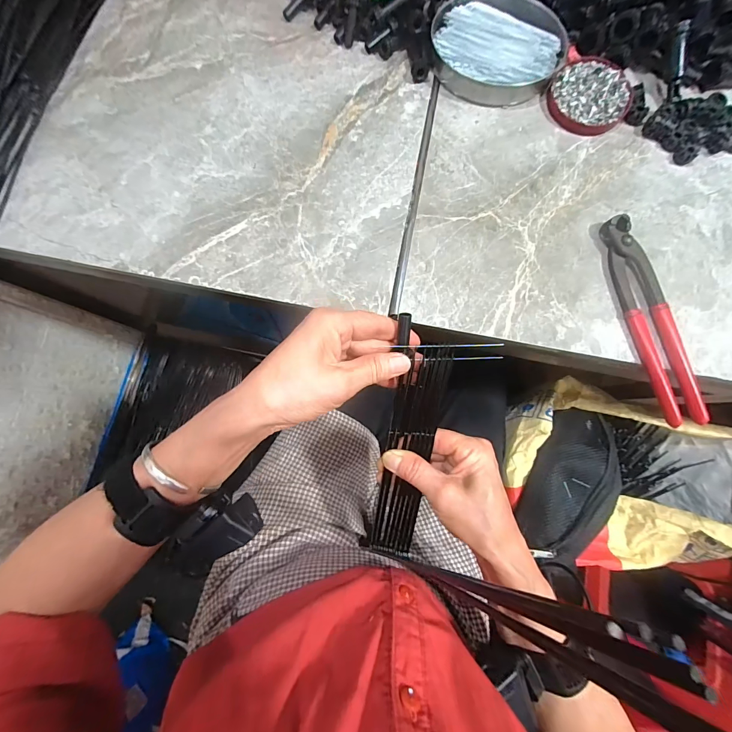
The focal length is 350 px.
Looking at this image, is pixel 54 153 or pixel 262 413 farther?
pixel 54 153

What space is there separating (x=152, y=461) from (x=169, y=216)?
247mm

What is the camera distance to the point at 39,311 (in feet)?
2.275

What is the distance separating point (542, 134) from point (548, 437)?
40.2 cm

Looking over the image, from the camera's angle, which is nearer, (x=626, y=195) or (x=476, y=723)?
(x=476, y=723)

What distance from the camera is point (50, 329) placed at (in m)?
0.723

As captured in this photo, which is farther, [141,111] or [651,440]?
[651,440]

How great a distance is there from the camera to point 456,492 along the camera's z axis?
0.888ft

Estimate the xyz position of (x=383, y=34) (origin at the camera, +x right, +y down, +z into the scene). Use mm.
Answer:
(19, -350, 368)

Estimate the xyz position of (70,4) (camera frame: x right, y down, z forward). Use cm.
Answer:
(-31.3, -38.3, 36.8)

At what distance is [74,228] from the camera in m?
0.344

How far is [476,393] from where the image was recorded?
0.550 m

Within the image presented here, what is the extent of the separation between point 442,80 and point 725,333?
1.254ft

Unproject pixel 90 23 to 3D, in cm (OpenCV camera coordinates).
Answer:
(-29.9, -37.2, 37.8)

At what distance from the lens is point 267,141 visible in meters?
0.362

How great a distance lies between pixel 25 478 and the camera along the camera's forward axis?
73.6 cm

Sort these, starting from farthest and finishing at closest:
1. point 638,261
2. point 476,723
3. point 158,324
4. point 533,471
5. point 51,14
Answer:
point 158,324
point 533,471
point 51,14
point 638,261
point 476,723

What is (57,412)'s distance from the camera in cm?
77.6

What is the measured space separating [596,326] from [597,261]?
66 mm

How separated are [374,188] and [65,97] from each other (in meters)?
0.339

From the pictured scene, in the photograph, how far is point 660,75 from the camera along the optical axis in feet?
1.209

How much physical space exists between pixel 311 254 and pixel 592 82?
0.345m

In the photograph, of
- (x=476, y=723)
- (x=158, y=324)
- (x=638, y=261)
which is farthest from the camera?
(x=158, y=324)
